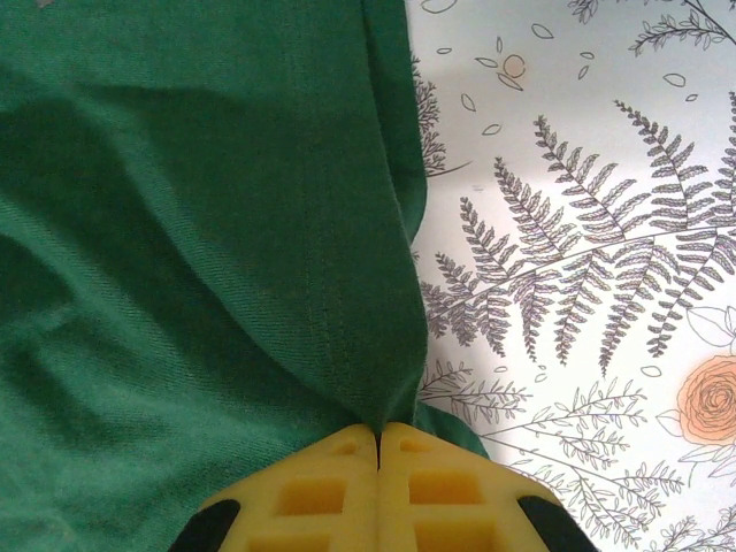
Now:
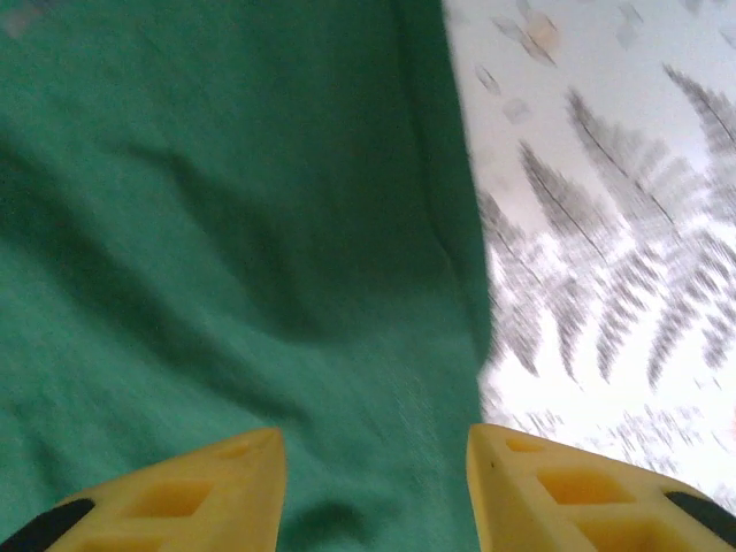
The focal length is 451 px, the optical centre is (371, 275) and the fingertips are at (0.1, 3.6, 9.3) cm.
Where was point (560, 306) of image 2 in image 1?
[526, 298]
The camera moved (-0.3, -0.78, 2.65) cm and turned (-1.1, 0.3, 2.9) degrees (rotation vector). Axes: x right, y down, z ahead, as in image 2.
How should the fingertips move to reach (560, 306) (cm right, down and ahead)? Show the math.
Same point in image 1: (526, 298)
Lens distortion: small
Without the rotation = (526, 298) rotated by (1.1, -0.3, -2.9) degrees = (524, 282)
Shift in x = 524 - 560 = -36 px
Pixels from centre = 524 - 371 = 153 px
Depth = (focal length * move right - pixels from centre * move ahead) / shift = (451 * (-0.3) - 153 * 2.65) / (-36) = (-135.3 - 405.45) / (-36) = -540.75 / (-36) = 15.0 cm
Right of the camera = (x - centre x) * depth / focal length = (560 - 371) * 15.0 / 451 = 6.3 cm
Down from the camera = (y - centre y) * depth / focal length = (306 - 275) * 15.0 / 451 = 1.0 cm
From the fingertips = (right, down, depth) - fingertips = (6.3, 1.0, 15.0) - (0.1, 3.6, 9.3) = (6.2, -2.6, 5.7) cm
Would the fingertips close on that exact spot? no
